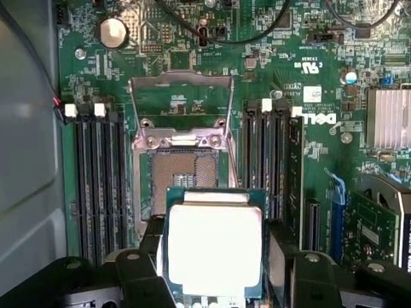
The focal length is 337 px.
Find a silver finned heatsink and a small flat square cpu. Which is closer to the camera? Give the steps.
Silver finned heatsink: pixel (401, 118), depth ≈ 23.3 cm
Small flat square cpu: pixel (215, 245), depth ≈ 13.5 cm
Comparison: 13.5 < 23.3
Answer: small flat square cpu
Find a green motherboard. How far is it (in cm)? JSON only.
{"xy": [324, 63], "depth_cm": 24.3}
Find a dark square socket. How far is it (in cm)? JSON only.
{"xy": [180, 172], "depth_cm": 24.8}
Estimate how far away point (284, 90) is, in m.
0.245
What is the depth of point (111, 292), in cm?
9.3
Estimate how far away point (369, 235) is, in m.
0.206
